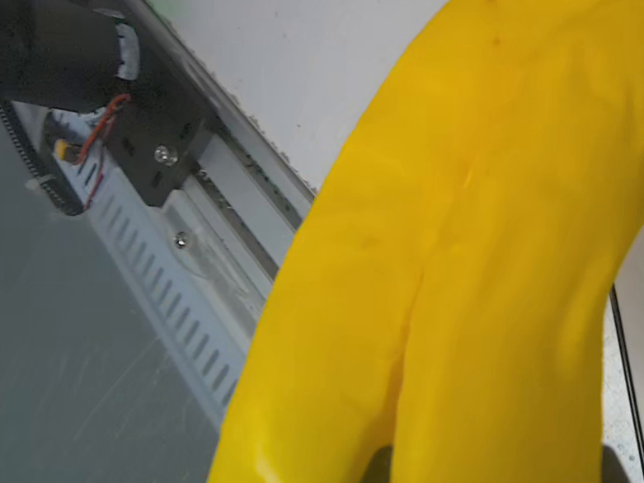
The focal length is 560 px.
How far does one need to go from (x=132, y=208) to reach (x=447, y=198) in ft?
1.026

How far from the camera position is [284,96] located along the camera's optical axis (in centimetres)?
30.6

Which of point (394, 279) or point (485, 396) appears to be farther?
point (394, 279)

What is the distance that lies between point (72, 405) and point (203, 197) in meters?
0.158

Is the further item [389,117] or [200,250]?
[200,250]

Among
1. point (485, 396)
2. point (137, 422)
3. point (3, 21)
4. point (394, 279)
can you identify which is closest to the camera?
point (485, 396)

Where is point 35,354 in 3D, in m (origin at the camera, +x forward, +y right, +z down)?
(0.434, -0.179, 0.064)

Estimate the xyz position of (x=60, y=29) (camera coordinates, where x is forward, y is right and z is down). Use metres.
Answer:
(0.319, -0.134, -0.107)

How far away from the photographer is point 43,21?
311mm

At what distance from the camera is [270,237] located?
31.5cm

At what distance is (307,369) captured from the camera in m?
0.101

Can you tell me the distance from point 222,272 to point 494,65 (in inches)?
10.03

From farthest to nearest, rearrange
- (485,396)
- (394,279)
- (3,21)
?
(3,21)
(394,279)
(485,396)

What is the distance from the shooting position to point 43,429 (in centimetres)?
42.8

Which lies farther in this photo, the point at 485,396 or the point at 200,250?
the point at 200,250

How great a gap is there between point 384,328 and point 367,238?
0.015 meters

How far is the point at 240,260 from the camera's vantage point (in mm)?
327

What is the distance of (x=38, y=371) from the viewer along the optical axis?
1.417 feet

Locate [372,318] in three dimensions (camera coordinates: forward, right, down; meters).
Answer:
(0.098, 0.009, 0.012)

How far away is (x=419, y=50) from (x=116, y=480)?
0.348m

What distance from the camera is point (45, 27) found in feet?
1.026

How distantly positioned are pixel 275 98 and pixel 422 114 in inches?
8.60

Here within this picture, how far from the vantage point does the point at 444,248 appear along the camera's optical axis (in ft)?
0.277
